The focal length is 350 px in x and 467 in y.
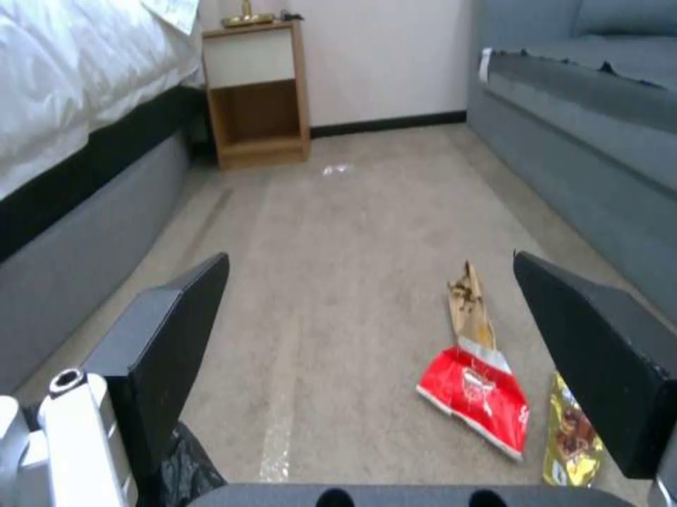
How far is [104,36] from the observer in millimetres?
879

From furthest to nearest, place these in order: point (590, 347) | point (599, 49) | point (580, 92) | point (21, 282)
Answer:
point (599, 49)
point (580, 92)
point (21, 282)
point (590, 347)

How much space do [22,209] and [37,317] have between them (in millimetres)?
167

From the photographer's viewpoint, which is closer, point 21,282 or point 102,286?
point 21,282

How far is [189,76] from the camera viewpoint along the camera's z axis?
135.9 centimetres

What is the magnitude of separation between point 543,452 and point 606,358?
0.503m

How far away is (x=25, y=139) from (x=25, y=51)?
0.425 ft

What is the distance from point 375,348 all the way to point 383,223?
1.476 ft

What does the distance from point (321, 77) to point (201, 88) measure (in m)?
0.587

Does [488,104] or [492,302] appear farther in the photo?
[488,104]

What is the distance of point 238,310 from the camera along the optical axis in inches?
31.74

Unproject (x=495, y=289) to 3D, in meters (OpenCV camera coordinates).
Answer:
(0.349, 0.053, 0.782)

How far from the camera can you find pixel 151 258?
102.5 cm

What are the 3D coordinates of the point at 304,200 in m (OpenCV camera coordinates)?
(-0.134, -0.158, 1.255)

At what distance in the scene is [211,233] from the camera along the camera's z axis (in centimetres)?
111.7

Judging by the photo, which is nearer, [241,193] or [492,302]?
[492,302]

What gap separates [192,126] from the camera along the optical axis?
5.828 ft

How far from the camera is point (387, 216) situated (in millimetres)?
1102

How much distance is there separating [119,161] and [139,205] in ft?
0.349

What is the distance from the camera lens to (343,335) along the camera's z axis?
28.04 inches

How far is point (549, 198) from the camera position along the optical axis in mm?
1035

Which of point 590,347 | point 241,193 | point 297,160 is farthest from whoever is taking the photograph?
point 297,160

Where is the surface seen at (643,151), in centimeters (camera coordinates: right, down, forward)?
(58.2, -15.5, 66.2)
